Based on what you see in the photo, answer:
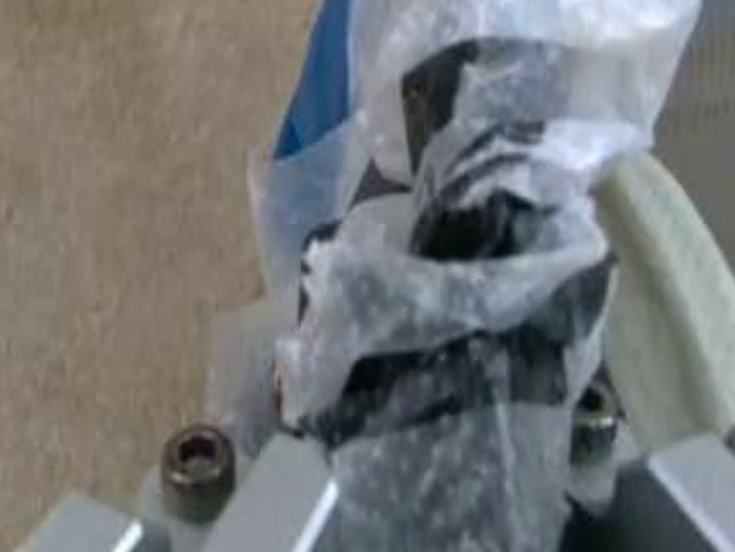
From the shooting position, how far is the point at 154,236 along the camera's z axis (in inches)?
15.35

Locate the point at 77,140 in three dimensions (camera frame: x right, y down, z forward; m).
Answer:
(-0.136, -0.048, 0.388)

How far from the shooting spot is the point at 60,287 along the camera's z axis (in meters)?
0.371

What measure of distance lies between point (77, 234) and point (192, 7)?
108 millimetres

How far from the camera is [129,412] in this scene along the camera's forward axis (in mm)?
370

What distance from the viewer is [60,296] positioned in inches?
14.60

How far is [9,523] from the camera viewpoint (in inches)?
13.64

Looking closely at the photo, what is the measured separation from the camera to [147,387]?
1.229ft

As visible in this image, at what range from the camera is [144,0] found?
413 mm

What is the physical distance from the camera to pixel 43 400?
0.359 metres

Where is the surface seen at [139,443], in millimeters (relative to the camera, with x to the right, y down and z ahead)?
(-100, 55, 369)

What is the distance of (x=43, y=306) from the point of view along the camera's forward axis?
1.205 ft

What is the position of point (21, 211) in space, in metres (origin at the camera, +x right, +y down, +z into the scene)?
(-0.156, -0.022, 0.373)
